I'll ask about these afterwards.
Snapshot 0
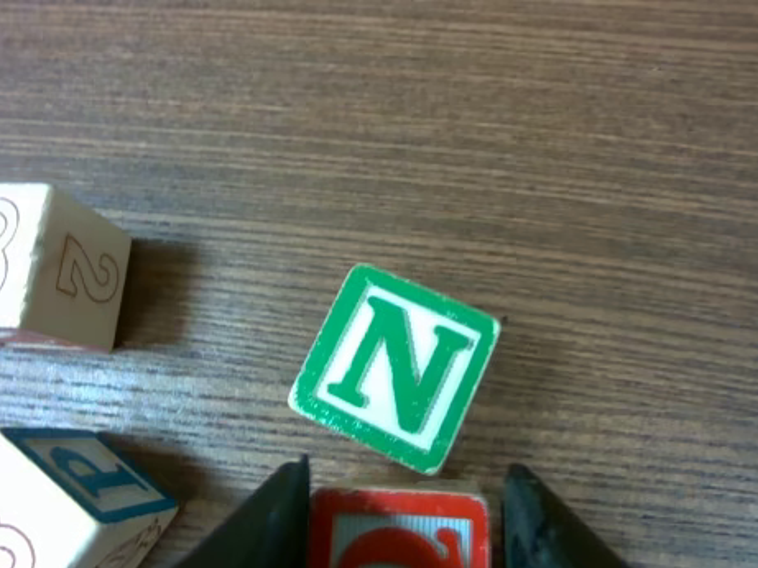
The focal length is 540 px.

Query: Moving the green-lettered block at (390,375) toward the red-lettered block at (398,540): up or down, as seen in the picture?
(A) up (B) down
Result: B
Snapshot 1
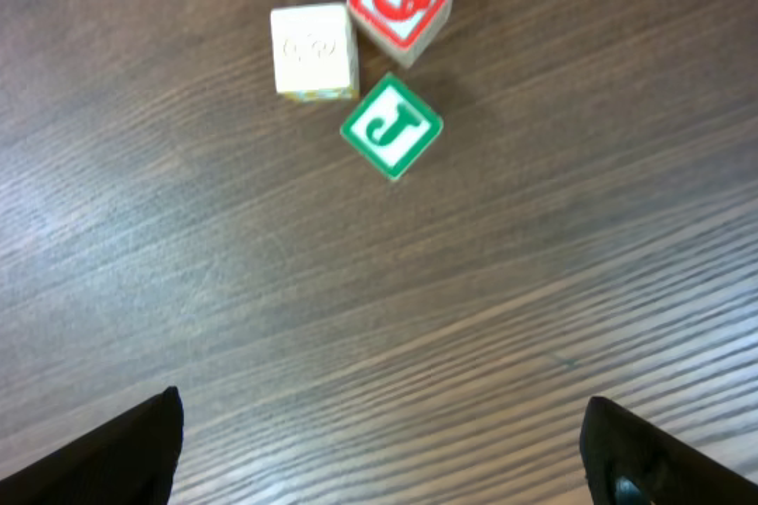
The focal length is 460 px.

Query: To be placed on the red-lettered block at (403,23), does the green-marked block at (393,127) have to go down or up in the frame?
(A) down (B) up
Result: B
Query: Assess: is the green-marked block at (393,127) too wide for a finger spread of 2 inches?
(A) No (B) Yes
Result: A
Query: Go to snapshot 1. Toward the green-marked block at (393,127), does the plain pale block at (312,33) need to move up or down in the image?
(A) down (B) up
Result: A
